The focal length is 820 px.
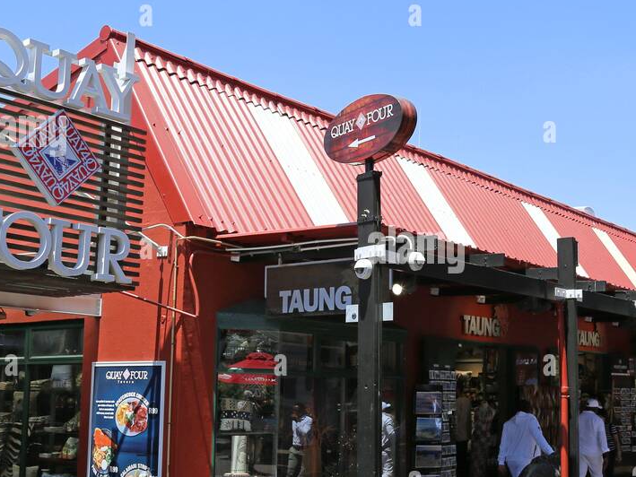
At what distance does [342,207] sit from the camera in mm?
11805

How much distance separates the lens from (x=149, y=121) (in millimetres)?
10979

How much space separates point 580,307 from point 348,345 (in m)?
3.46

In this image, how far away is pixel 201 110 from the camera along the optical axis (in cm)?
1165

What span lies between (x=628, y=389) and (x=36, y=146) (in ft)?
44.7

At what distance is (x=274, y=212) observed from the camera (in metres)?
10.8

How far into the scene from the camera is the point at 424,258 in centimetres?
861

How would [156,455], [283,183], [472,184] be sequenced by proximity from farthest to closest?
[472,184], [283,183], [156,455]

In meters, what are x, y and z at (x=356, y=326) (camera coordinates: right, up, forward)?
(0.54, -1.21, 11.30)

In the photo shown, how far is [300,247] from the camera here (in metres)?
9.53

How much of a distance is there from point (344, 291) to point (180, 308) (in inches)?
82.2

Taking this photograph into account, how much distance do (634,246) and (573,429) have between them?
12407mm

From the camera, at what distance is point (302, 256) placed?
10.3 metres

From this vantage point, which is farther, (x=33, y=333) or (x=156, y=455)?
(x=33, y=333)

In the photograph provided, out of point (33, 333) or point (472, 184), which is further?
point (472, 184)

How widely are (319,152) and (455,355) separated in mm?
3859

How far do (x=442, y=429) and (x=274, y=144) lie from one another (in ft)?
16.1

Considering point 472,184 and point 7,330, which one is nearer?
point 7,330

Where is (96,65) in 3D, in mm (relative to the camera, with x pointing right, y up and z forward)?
(-2453, 1933, 9771)

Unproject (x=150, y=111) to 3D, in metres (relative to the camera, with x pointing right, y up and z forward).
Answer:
(-2.11, 1.61, 11.02)

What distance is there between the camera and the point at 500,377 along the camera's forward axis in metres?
14.2

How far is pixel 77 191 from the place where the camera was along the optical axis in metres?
9.34

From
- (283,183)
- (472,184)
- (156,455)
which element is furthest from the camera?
(472,184)
